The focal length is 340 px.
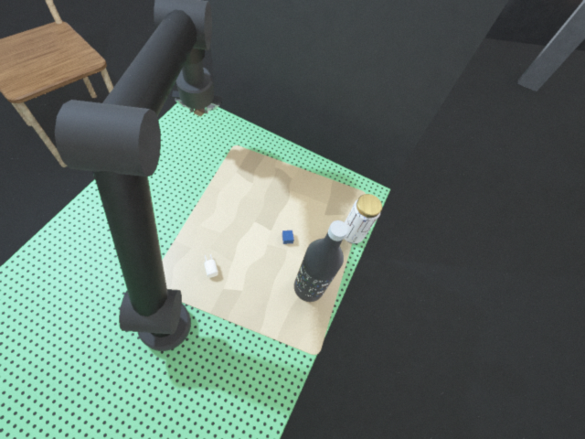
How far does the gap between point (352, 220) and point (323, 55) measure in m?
0.487

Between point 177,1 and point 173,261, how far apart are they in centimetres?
53.8

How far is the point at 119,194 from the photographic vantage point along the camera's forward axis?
42.4 centimetres

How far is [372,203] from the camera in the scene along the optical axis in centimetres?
78.7

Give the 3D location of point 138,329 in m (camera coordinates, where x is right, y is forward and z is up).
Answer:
(-0.273, 0.601, -0.195)

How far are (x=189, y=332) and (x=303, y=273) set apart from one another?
11.27 inches

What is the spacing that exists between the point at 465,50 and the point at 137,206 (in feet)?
2.563

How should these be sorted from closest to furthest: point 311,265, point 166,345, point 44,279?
point 311,265 → point 166,345 → point 44,279

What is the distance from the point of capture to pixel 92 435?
63.3 cm

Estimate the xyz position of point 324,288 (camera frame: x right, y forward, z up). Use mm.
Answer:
(70, 735, -150)

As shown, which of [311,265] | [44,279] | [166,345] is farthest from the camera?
[44,279]

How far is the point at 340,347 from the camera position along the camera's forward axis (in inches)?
60.37

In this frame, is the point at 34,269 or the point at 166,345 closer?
the point at 166,345

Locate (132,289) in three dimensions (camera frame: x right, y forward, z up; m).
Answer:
(-0.256, 0.544, -0.112)

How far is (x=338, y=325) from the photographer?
1.581 metres

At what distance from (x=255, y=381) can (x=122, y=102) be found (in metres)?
0.582

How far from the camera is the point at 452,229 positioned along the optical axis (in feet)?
6.338

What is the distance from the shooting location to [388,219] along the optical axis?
1.908 m

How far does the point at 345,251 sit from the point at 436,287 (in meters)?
1.074

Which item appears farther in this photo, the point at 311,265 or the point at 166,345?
the point at 166,345

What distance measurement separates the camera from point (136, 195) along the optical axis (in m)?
0.437

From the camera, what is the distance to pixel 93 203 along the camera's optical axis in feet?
2.847
